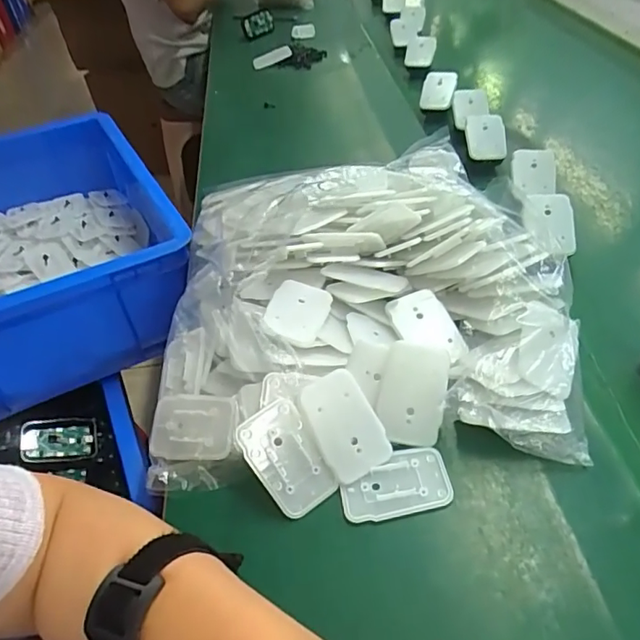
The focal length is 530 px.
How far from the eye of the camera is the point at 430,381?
0.35 metres

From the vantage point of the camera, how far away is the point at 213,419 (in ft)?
1.20

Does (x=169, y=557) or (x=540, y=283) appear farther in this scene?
(x=540, y=283)

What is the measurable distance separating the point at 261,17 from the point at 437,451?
2.421 feet

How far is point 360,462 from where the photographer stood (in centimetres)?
34.8

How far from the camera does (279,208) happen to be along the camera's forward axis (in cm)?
44.4

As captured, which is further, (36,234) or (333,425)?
(36,234)

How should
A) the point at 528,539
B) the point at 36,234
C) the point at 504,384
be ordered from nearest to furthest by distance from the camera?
the point at 528,539 < the point at 504,384 < the point at 36,234

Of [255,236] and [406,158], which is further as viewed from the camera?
[406,158]

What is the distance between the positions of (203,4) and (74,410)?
0.76 metres

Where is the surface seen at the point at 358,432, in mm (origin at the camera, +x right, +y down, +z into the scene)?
(25, 74, 349)

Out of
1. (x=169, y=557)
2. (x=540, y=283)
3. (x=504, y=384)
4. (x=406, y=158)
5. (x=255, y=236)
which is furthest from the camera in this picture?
(x=406, y=158)

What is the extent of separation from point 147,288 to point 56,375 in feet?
0.42

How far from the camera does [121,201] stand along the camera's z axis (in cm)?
71.7

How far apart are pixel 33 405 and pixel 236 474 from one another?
305 millimetres

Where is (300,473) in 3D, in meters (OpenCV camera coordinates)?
(-0.013, 0.099, 0.342)

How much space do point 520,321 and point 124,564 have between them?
28.5 cm

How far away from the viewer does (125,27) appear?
1.15 metres

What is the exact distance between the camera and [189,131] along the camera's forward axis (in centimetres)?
128.9

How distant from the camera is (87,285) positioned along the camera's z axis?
1.649 feet

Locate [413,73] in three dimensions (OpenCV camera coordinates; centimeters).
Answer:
(13.5, -35.7, 76.6)

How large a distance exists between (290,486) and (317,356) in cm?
9.1

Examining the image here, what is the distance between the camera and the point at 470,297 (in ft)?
1.34
